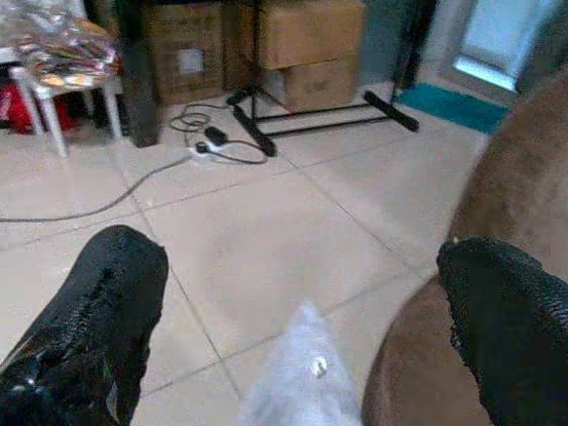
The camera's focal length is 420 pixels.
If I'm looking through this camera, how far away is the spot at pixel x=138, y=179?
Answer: Roughly 135cm.
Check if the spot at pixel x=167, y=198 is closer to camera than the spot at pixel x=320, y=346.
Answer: No.
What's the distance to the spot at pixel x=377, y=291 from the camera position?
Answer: The camera is 105cm from the spot at pixel x=377, y=291.
